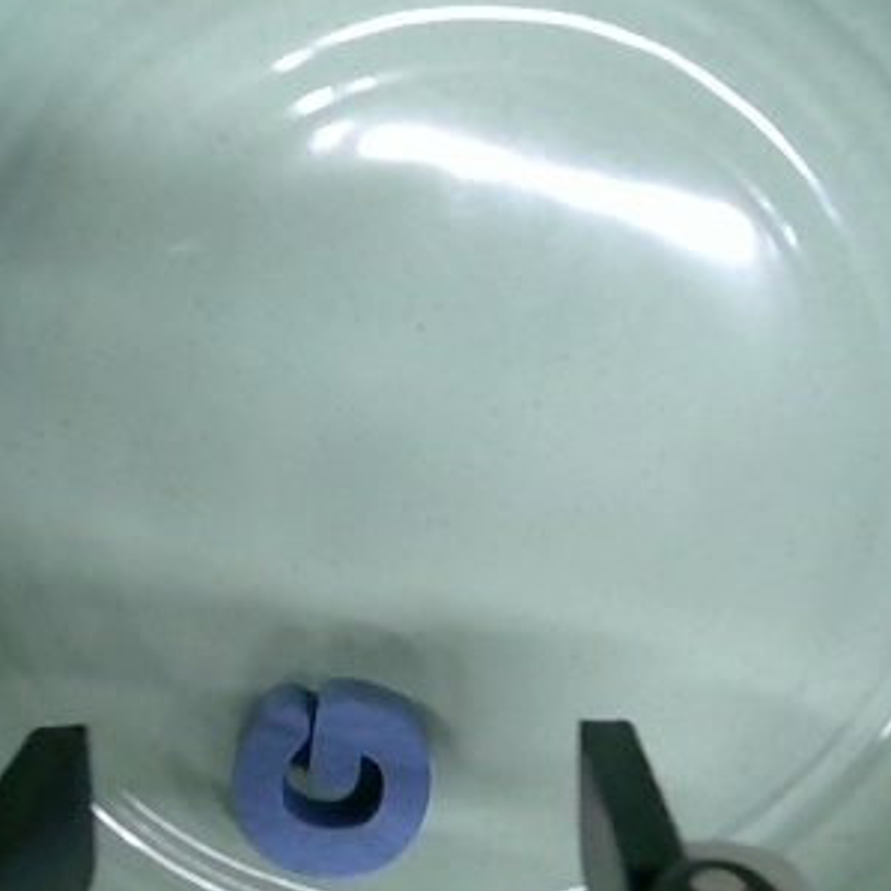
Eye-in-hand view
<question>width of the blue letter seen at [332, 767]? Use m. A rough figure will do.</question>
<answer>0.03 meters.</answer>
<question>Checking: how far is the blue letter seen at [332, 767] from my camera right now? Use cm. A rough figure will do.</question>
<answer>18 centimeters.</answer>
